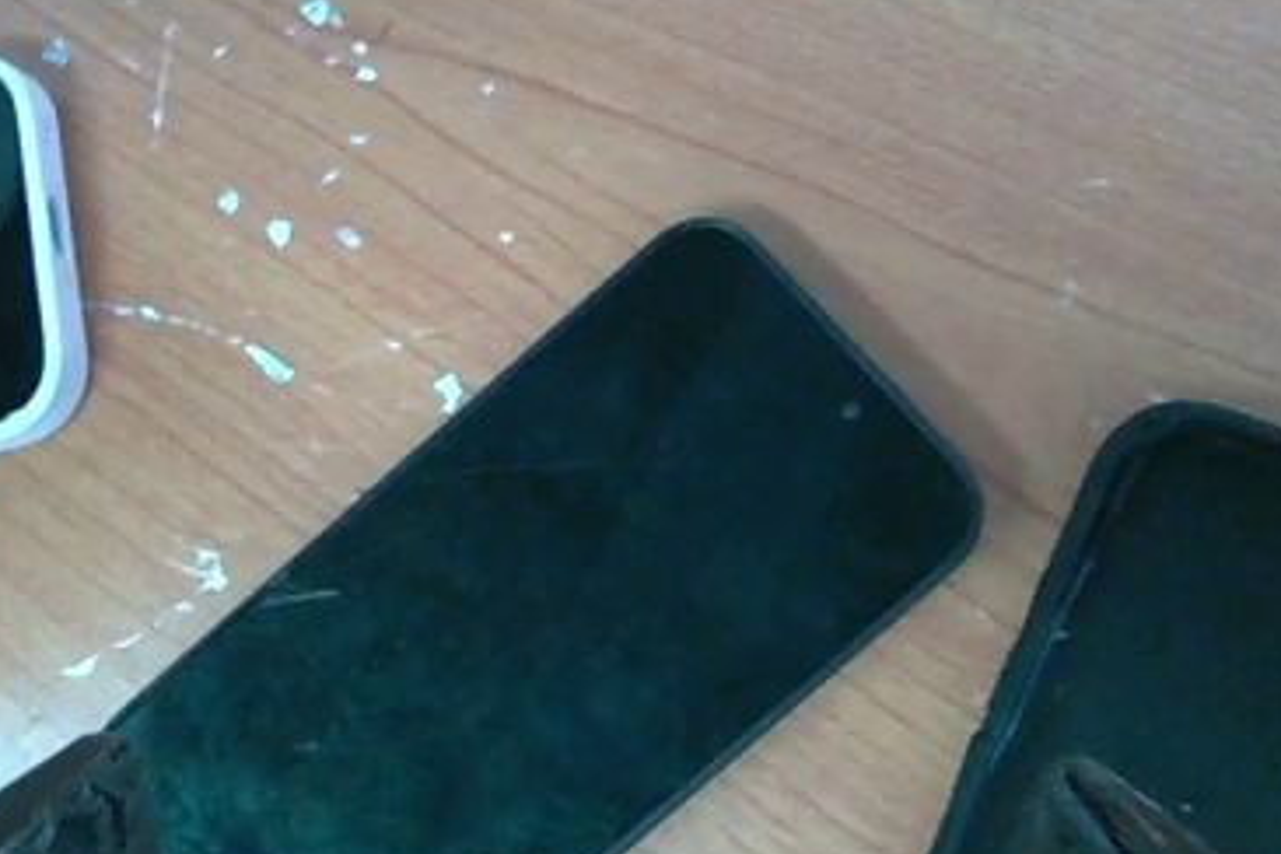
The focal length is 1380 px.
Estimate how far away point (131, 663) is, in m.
0.241
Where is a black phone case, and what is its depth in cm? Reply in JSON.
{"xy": [1230, 537], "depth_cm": 20.2}
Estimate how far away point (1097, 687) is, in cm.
20.1
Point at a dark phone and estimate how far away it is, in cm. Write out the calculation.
Position in the image: (663, 526)
Opposite edges: (374, 491), (660, 818)
Span in pixels = √((660 - 374)² + (818 - 491)²) = 434 px
Physical span ≈ 7.0 cm
Distance from the camera = focal length · physical span / span in pixels = 1380 · 7.0 / 434 = 22.3 cm
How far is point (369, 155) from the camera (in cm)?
25.2
